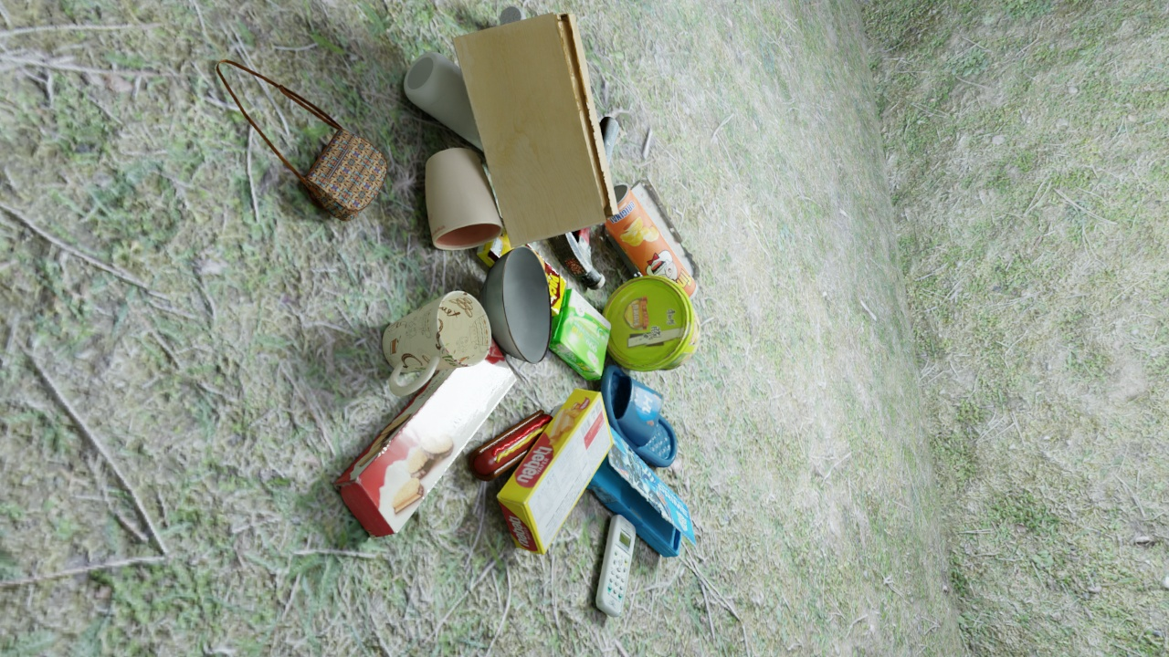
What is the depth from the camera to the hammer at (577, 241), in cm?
130.5
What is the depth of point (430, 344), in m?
0.849
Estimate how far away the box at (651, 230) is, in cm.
141.0
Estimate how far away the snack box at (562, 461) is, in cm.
103.9
